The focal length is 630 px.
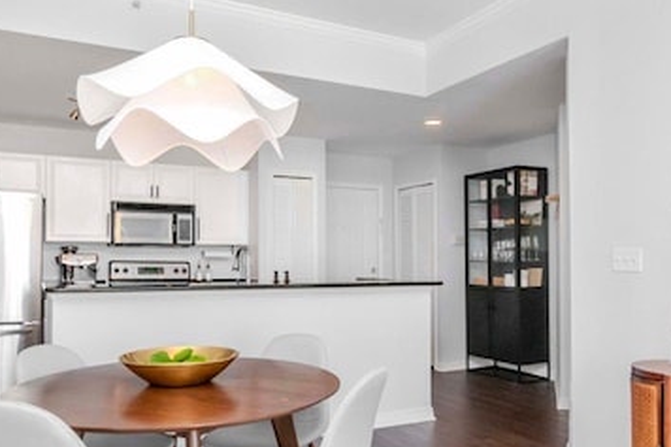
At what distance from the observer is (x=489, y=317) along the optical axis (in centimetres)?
622

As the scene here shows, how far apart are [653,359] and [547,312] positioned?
3.27 m

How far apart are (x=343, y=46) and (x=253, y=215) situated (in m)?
2.43

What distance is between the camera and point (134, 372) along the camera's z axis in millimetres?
2189

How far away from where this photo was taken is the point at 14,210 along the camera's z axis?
4.94 m

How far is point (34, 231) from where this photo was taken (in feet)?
16.4

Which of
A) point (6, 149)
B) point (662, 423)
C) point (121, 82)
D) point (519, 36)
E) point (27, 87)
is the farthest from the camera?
point (6, 149)

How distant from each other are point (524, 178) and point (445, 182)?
0.87m

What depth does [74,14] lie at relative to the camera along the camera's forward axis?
135 inches

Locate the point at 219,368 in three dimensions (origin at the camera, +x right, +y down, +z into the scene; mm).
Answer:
(-411, 518, 2236)

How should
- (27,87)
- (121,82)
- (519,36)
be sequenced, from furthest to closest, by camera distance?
(27,87) > (519,36) > (121,82)

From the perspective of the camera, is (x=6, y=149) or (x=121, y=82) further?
(x=6, y=149)

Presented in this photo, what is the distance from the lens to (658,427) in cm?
230

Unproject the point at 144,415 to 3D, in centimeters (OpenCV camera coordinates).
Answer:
(-54, 54, 177)

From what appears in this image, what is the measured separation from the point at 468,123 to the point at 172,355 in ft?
12.5

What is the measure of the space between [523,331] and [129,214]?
149 inches

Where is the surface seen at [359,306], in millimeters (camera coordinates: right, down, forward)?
(162, 568, 4273)

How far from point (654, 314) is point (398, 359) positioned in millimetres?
1923

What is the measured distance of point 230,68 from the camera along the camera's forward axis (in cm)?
196

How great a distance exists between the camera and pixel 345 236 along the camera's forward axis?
277 inches

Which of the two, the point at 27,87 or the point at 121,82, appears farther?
the point at 27,87

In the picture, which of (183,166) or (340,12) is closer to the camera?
(340,12)

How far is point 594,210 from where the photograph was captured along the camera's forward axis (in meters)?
3.19
